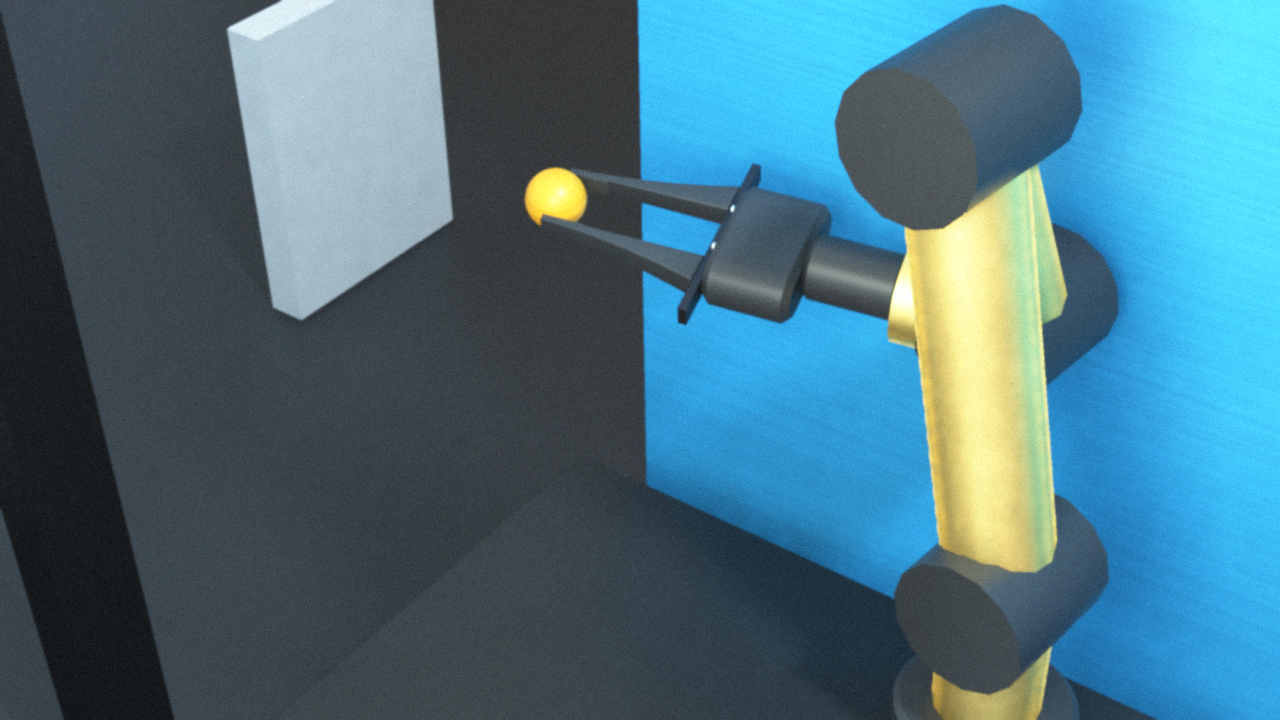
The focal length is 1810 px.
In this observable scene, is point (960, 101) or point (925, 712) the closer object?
point (960, 101)

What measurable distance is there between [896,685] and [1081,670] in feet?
0.78

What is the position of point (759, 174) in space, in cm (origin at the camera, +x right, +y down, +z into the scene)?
(7.8, -12.1, 117.5)

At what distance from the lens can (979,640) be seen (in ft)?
3.30

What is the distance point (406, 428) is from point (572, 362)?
11.75 inches

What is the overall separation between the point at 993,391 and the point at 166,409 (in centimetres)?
208.0

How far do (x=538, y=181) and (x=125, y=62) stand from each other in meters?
2.84

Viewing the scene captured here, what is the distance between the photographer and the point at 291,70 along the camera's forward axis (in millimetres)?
2770

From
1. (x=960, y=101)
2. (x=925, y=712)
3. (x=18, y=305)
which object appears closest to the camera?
(x=960, y=101)

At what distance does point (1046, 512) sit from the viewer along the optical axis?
0.99 m

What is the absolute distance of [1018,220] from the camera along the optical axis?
2.983 feet

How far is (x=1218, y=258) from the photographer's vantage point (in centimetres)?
105.6

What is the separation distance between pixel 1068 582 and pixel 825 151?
1.111ft

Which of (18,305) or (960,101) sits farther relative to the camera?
(18,305)

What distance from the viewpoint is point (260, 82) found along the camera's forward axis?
2.74 meters

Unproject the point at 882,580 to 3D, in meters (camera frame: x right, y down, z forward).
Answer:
(0.184, 0.167, 1.367)

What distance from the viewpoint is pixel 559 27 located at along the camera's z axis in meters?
3.87

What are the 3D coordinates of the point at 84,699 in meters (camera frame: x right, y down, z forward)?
(-0.622, 0.380, 2.023)

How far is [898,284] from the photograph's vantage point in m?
1.07

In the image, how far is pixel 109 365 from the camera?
9.529ft

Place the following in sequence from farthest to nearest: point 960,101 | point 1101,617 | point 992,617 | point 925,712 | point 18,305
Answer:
point 18,305, point 1101,617, point 925,712, point 992,617, point 960,101

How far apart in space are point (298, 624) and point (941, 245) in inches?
66.20

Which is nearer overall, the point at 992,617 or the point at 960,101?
the point at 960,101
